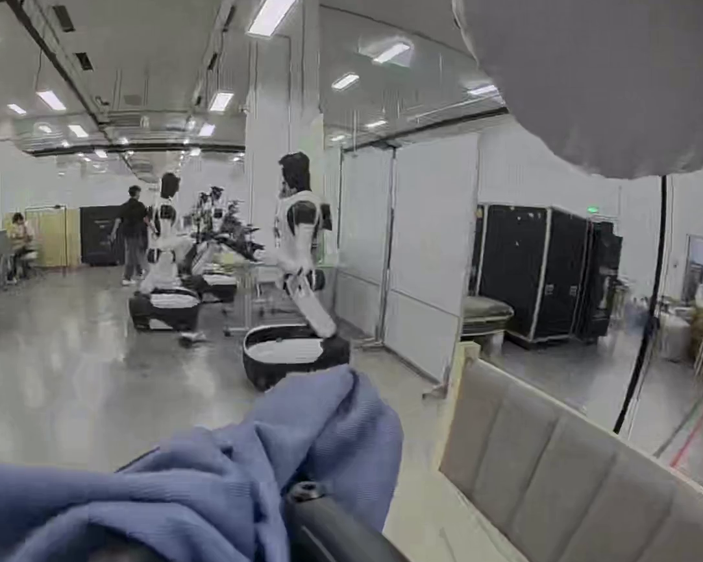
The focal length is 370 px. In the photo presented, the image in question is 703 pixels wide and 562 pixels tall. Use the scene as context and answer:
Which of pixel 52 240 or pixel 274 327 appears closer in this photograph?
pixel 274 327

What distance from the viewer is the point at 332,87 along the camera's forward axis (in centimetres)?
796.1

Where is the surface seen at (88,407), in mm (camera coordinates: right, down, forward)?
(-1577, 771, 1746)

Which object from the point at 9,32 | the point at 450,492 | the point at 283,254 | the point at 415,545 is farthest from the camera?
the point at 9,32

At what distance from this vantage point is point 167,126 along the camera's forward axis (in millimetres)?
7132

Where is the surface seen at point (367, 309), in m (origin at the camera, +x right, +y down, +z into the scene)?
(0.155, 0.273, 3.595)

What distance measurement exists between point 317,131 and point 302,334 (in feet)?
6.328

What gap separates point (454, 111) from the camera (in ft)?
26.782

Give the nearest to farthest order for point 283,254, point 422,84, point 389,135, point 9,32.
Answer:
point 283,254 < point 9,32 < point 422,84 < point 389,135

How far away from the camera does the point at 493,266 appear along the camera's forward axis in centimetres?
417.6

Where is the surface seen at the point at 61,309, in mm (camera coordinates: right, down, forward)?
(-3594, 295, 3595)

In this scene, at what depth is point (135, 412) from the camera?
1.820 metres

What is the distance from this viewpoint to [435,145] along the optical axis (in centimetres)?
264.2

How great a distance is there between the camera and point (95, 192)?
20.714ft

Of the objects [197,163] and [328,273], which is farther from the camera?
[197,163]

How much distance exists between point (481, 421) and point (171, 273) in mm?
3286

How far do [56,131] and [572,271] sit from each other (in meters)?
9.214

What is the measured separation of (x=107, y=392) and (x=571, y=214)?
462.4 cm

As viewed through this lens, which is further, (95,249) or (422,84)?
(422,84)

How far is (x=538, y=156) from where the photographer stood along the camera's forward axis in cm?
608.8

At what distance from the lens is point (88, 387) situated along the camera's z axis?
1985 mm

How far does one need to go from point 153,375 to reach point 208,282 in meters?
2.066

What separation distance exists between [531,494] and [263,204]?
539.3 centimetres
